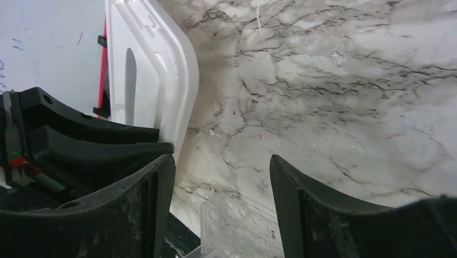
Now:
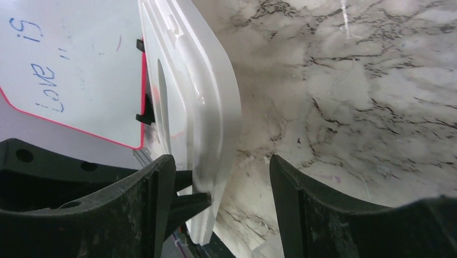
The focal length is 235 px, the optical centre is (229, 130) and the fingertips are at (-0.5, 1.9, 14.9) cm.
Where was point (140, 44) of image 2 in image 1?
[102, 40]
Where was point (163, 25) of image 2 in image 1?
[138, 22]
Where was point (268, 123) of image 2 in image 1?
[212, 102]
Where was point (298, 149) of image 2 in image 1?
[233, 119]
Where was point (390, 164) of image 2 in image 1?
[288, 119]
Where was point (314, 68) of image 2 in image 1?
[242, 58]
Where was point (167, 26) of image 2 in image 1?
[143, 23]
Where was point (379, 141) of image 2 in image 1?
[281, 104]
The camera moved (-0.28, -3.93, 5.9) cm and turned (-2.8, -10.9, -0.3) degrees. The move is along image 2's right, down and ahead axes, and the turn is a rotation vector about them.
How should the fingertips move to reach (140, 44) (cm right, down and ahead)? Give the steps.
In image 1: (102, 40)
Lens distortion: small, but the parallax is too slight for a reliable depth
Depth by eye ≈ 32.7 cm
Right of the camera ≈ -12.6 cm
Down from the camera ≈ -12.1 cm
From the fingertips = (right, down, depth) − fingertips = (-12.6, -12.1, 32.7) − (-0.5, 1.9, 14.9) = (-12.1, -14.0, 17.8) cm
Between the fingers? no
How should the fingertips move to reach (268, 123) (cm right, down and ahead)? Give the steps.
In image 1: (212, 102)
Lens distortion: small
Without the rotation = (212, 102) rotated by (2.8, 10.9, 0.3) degrees = (257, 90)
Shift in y = 90 − 123 = -33 px
Pixels from centre = 90 − 130 = -40 px
Depth = (focal length × move down − pixels from centre × move ahead) ÷ shift = (235 × (-3.93) − (-40) × 5.9) ÷ (-33) = (-923.55 − (-236)) ÷ (-33) = -687.55 ÷ (-33) = 20.8 cm
Right of the camera = (x − centre x) × depth ÷ focal length = (268 − 229) × 20.8 ÷ 235 = 3.5 cm
Down from the camera = (y − centre y) × depth ÷ focal length = (123 − 130) × 20.8 ÷ 235 = -0.6 cm
From the fingertips = (right, down, depth) − fingertips = (3.5, -0.6, 20.8) − (-0.5, 1.9, 14.9) = (4.0, -2.5, 5.9) cm
Between the fingers? no
